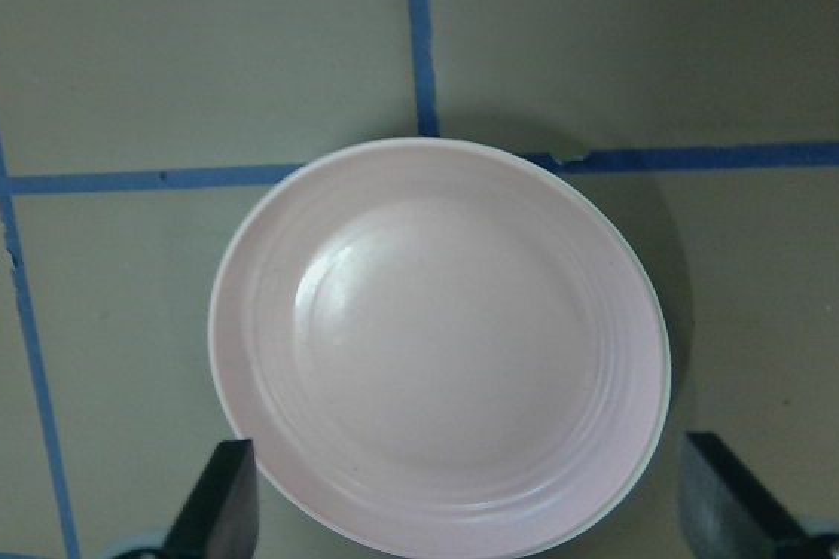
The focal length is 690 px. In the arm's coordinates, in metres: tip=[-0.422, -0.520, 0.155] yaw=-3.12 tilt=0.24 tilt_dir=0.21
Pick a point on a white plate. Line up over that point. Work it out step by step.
White plate: at (439, 350)
Going straight down, the gripper lands at: (519, 276)
Offset right in the picture ≈ -0.038 m
Offset up in the picture ≈ -0.039 m
Picture right, in the arm's axes = (cos(yaw), sin(yaw)) = (cos(-3.12), sin(-3.12)) = (-1.000, -0.022)
Picture up, in the arm's axes = (-sin(yaw), cos(yaw)) = (0.022, -1.000)
Move = offset right × picture right + offset up × picture up = -0.038 × (-1.000, -0.022) + (-0.039) × (0.022, -1.000) = (0.037, 0.040) m
Goal = tip + move = (-0.422, -0.520) + (0.037, 0.040) = (-0.385, -0.480) m
Length of the move = √(0.037² + 0.040²) = 0.054 m
Lined up already (within 0.02 m)? 0.054 ≥ 0.02, so no
